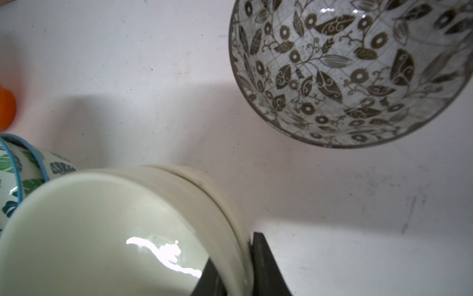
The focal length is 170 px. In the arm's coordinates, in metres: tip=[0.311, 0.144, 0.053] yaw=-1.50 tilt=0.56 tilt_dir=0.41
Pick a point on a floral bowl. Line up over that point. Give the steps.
Floral bowl: at (347, 72)
Going straight down, the gripper lands at: (250, 214)
Offset right in the image ≈ 0.075 m
Offset up in the image ≈ 0.106 m
Image right, in the arm's axes = (cos(yaw), sin(yaw)) = (cos(-1.50), sin(-1.50)) = (0.071, -0.997)
Image up, in the arm's axes = (-sin(yaw), cos(yaw)) = (0.997, 0.071)
Move = offset right × image right + offset up × image up = 0.075 × (0.071, -0.997) + 0.106 × (0.997, 0.071) = (0.111, -0.067) m
New position = tip + move = (0.311, 0.144) + (0.111, -0.067) = (0.422, 0.077) m
Length of the move = √(0.111² + (-0.067)²) = 0.130 m
Lined up before moving (within 0.02 m)? 0.130 ≥ 0.02, so no
